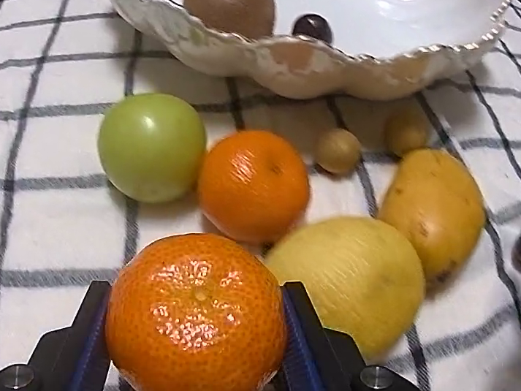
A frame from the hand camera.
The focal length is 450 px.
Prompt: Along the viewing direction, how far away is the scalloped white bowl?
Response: ~30cm.

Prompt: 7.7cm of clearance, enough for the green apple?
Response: Yes.

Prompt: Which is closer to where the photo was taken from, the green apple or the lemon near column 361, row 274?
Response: The lemon.

